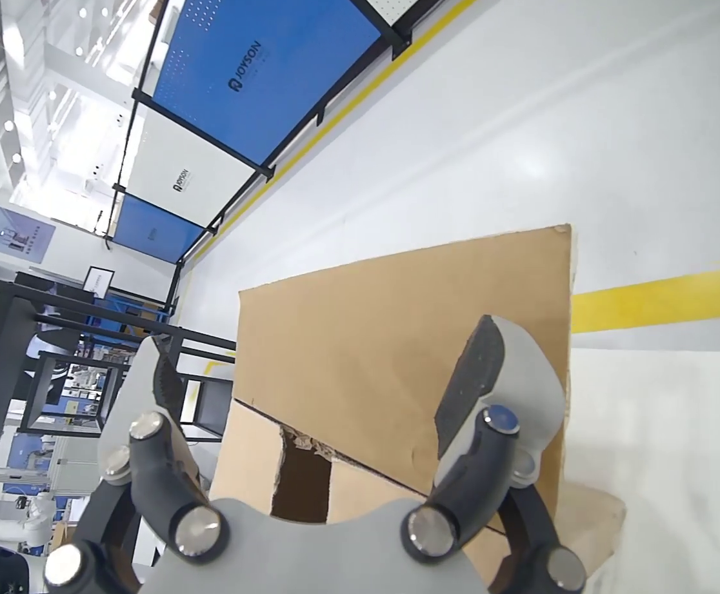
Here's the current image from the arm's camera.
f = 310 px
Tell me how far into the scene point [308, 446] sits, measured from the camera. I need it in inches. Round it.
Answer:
roughly 9 inches
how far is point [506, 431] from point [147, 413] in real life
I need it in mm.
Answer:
roughly 90 millimeters
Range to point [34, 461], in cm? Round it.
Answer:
roughly 215 centimeters
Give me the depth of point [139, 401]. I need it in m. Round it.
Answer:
roughly 0.08 meters
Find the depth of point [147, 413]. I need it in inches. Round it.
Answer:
roughly 3 inches
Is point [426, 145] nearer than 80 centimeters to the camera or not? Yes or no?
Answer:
no
